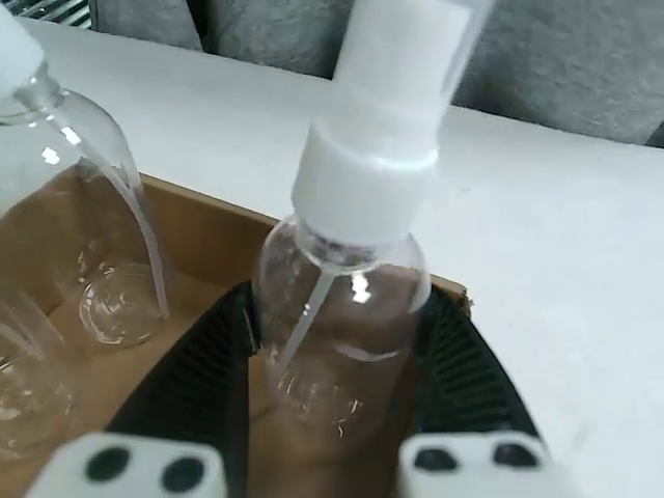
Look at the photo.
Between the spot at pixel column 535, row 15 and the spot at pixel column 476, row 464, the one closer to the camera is the spot at pixel column 476, row 464.
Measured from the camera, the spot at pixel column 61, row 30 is 0.35 meters away.
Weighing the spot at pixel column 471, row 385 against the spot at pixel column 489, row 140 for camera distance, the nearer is the spot at pixel column 471, row 385.
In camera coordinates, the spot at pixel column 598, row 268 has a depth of 0.23 meters.
